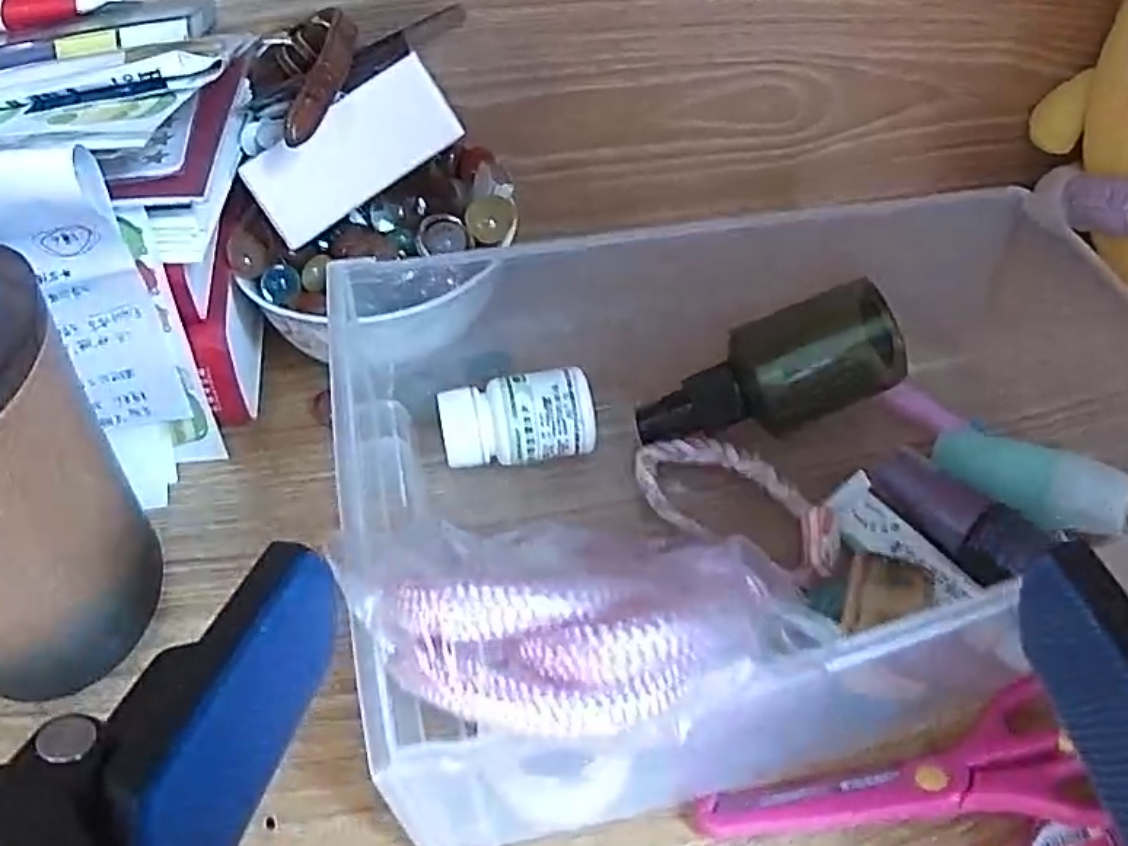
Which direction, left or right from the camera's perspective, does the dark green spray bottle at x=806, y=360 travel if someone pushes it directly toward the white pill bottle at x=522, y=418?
left
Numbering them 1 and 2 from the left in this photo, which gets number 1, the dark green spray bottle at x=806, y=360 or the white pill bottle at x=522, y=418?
the white pill bottle
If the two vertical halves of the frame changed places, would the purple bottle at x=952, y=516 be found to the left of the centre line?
yes
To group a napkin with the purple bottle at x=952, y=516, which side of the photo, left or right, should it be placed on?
right
